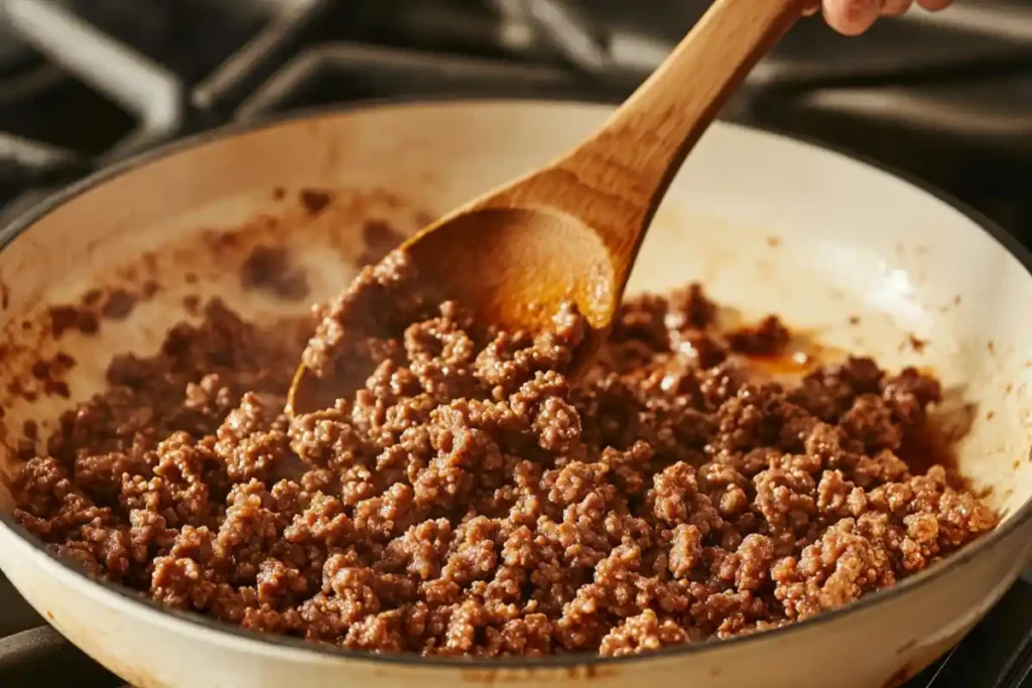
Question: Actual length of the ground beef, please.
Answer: 23.0 cm.

